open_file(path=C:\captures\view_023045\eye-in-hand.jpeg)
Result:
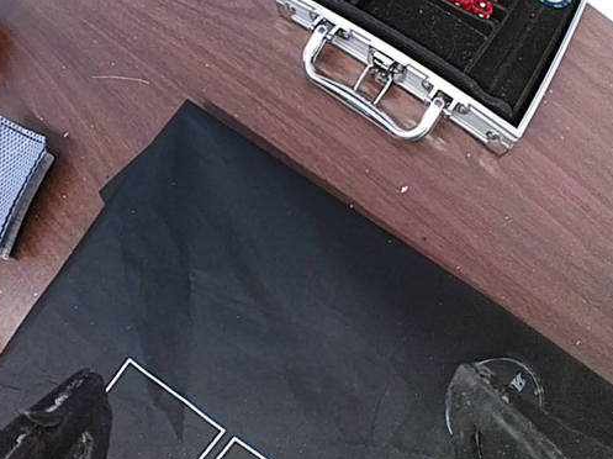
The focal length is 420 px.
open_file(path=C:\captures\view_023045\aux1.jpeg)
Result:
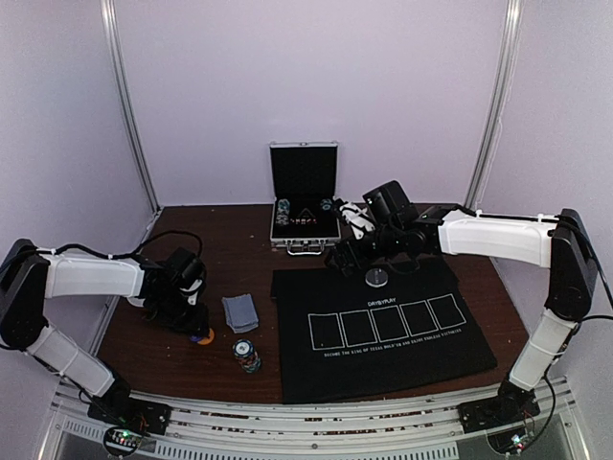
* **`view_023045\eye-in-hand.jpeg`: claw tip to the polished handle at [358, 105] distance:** 21.4 cm.
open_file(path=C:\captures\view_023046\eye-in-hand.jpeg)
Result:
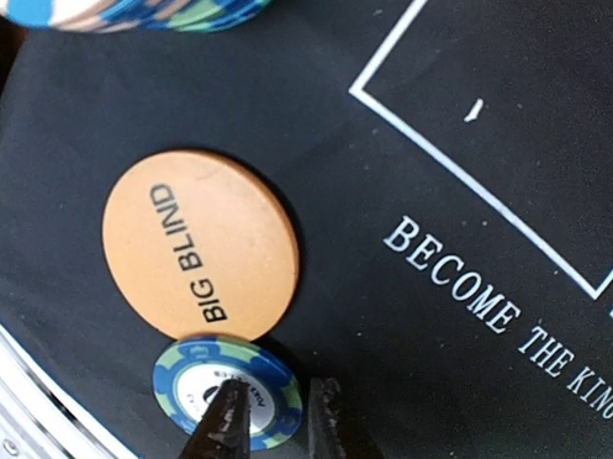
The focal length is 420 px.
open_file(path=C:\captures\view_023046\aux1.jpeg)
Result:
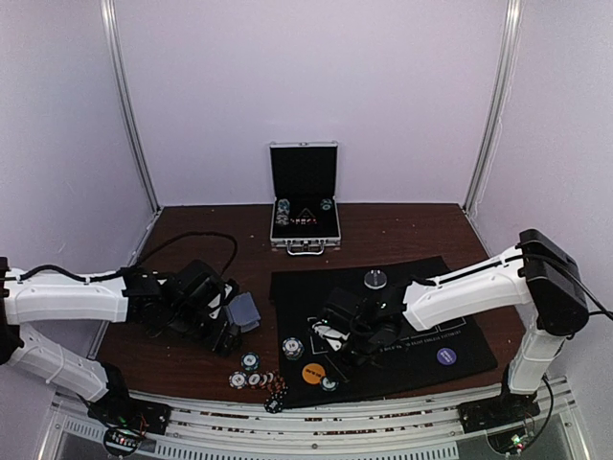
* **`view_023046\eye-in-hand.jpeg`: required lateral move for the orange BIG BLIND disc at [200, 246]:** Left.
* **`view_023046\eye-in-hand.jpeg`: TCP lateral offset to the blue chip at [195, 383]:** Left by 2.1 cm.
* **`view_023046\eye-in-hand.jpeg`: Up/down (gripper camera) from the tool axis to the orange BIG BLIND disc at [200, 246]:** Up.
